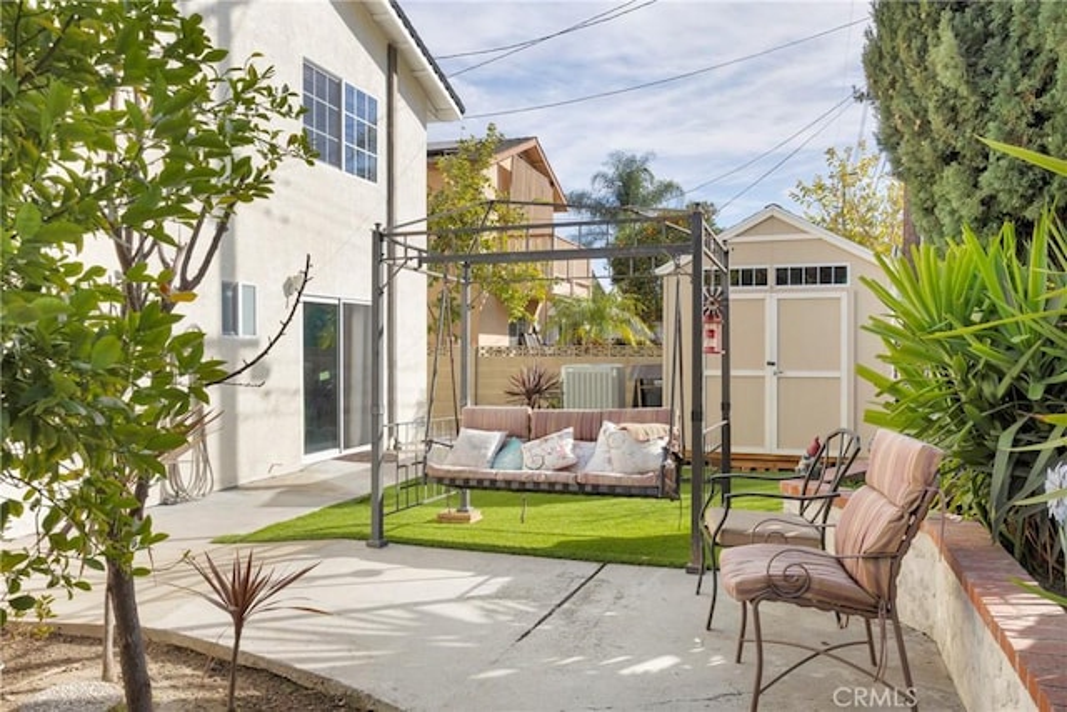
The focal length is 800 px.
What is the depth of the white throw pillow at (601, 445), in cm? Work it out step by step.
Edges: (604, 421), (599, 473)
Actual size ≈ 39.9 cm
Size in pixels = √((604 - 599)² + (473 - 421)²) = 52 px
Distance from the camera = focal length · actual size / size in pixels = 800 · 39.9 / 52 = 613.8 cm
